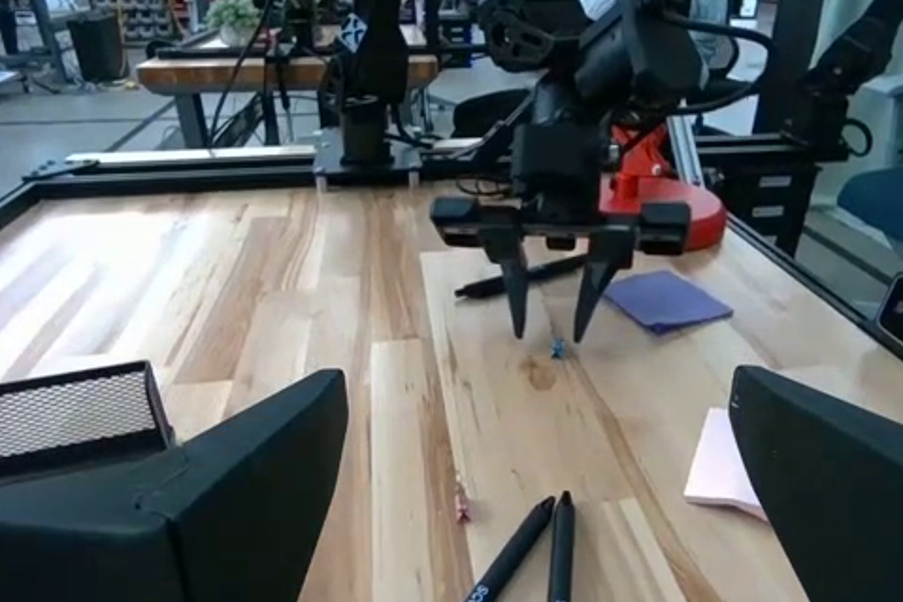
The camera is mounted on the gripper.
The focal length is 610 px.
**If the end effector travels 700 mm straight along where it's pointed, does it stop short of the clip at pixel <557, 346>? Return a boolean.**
False

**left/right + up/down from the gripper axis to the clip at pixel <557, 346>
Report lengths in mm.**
Right: 33 mm; down: 129 mm

